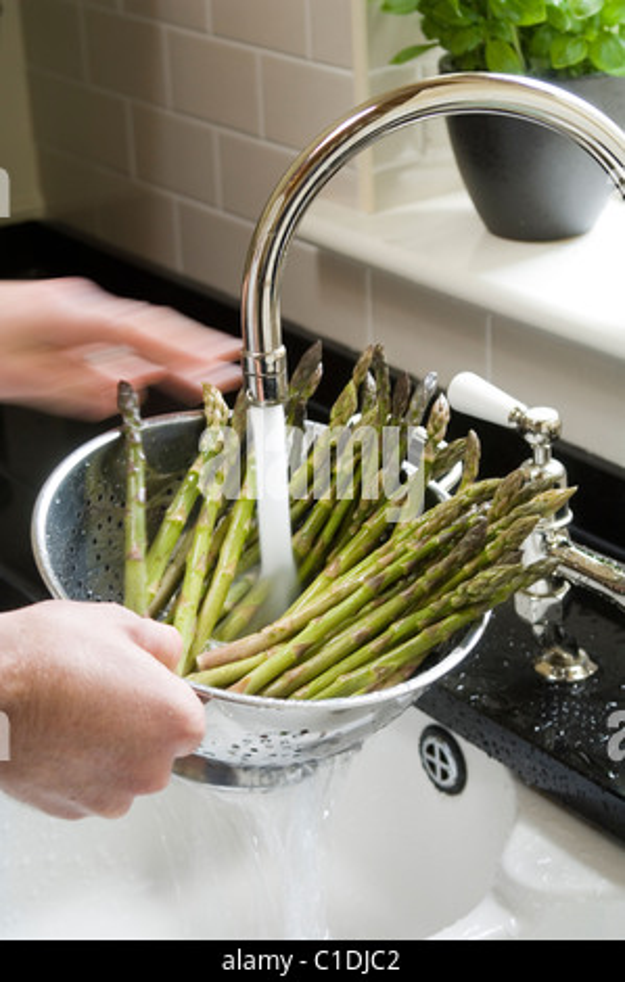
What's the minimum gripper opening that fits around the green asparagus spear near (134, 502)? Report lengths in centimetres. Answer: 1 centimetre
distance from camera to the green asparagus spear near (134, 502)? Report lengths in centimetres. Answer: 143 centimetres
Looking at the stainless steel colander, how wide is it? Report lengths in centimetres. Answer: 22 centimetres
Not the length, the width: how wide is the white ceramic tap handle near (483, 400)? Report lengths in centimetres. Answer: 2 centimetres
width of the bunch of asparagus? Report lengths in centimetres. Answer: 19 centimetres
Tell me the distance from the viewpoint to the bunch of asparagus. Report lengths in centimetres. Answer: 143 centimetres
